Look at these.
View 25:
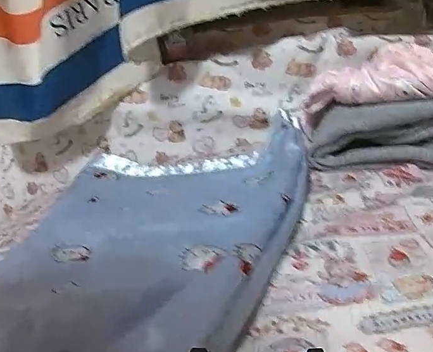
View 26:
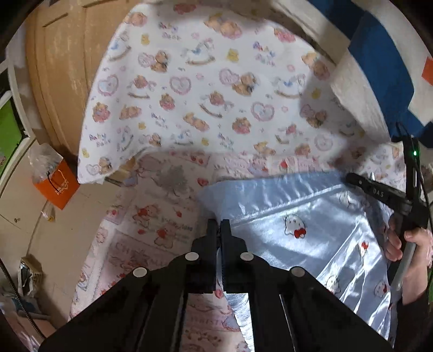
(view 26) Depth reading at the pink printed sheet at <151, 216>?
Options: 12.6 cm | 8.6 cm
12.6 cm

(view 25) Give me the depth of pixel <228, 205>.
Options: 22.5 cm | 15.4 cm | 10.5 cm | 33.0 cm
33.0 cm

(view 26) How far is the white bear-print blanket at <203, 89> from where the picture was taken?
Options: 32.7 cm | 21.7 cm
21.7 cm

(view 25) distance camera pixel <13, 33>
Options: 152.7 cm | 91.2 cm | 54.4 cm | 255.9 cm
54.4 cm

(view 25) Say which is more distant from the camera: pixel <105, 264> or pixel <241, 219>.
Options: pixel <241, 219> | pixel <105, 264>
pixel <241, 219>

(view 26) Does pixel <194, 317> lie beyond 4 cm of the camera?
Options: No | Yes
Yes

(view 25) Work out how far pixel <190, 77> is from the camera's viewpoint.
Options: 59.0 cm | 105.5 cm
59.0 cm

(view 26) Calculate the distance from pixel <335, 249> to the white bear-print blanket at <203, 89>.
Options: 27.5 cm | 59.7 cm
27.5 cm

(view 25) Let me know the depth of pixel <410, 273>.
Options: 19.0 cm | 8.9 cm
19.0 cm

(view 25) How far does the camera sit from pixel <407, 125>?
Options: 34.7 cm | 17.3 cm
34.7 cm

